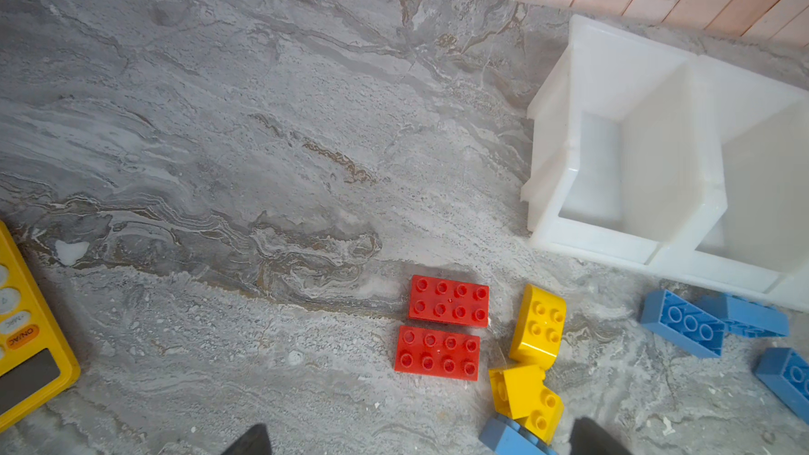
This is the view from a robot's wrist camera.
Query: If the red lego at pixel <445, 301> had been mistakenly moved to exactly where the blue brick at pixel <783, 371> is, which way would it need to go back in the image, right or left?
Result: left
Query: If a tracker's offset is estimated x minus true x (rightward positive), and it put the estimate on the red lego at pixel <445, 301> when the truth was the blue brick at pixel <783, 371>, is the offset negative or positive?
Result: negative
Query: The blue lego at pixel <673, 318> should sit in the middle of the final image. Trimming is not allowed, only adding canvas: which side, right or left?
Result: right
